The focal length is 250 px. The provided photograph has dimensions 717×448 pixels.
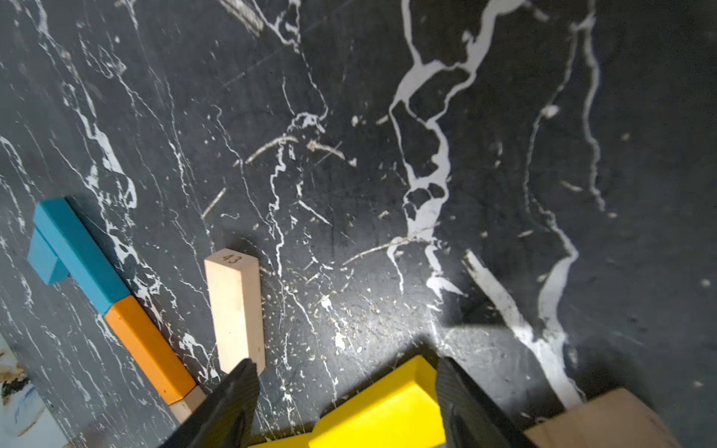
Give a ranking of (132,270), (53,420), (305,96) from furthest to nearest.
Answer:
(53,420), (132,270), (305,96)

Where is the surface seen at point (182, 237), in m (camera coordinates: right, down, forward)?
(-0.108, 0.007, 0.164)

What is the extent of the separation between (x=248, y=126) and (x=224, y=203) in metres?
0.044

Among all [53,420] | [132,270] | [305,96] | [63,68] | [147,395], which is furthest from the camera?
[53,420]

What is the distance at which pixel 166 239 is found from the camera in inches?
6.74

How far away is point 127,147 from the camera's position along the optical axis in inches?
6.23

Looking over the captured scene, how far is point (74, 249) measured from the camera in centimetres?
19.8

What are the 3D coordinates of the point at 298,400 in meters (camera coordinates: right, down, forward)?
(-0.033, 0.108, 0.166)

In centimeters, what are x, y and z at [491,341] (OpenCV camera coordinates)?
(5.8, 4.4, 10.2)

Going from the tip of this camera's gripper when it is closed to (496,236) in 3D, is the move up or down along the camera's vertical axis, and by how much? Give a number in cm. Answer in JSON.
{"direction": "up", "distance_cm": 4.7}

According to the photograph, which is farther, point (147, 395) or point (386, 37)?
point (147, 395)

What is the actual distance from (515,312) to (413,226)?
0.048 metres

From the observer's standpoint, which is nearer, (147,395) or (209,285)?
(209,285)

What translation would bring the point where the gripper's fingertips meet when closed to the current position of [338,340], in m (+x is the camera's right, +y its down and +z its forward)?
(-0.006, 0.006, 0.040)

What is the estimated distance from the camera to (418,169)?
9.4 centimetres

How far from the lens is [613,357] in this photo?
0.087 meters

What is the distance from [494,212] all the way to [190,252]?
17.4 cm

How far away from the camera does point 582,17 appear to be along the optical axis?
0.217 feet

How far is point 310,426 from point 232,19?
218mm

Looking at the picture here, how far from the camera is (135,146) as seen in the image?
0.510 feet

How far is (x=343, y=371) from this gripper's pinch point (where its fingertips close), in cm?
5.3

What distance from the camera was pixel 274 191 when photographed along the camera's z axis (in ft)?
0.404

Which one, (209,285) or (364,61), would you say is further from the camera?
(209,285)

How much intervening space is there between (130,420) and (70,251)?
257 mm

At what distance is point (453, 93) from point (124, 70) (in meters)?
0.174

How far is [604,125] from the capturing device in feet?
0.231

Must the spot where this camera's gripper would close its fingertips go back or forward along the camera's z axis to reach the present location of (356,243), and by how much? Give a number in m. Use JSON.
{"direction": "forward", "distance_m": 0.018}
